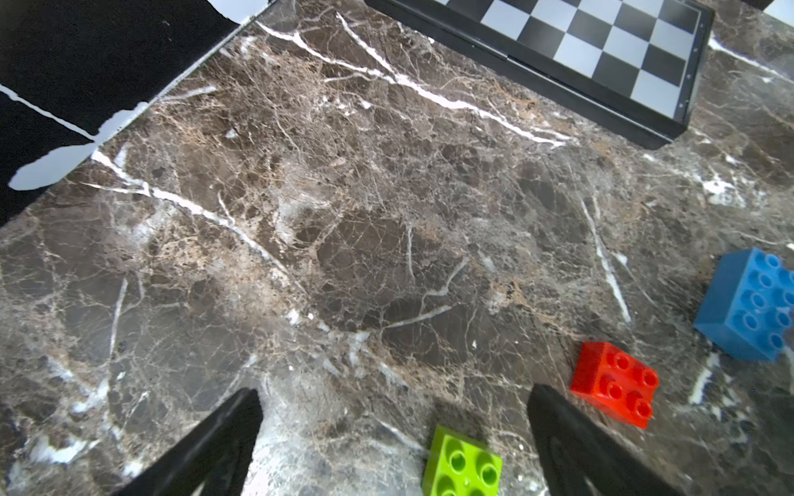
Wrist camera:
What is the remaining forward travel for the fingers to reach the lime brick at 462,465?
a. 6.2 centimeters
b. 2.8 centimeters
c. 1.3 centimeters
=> c
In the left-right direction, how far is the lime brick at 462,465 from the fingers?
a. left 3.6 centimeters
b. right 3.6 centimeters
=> b
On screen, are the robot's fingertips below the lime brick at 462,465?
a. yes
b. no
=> b
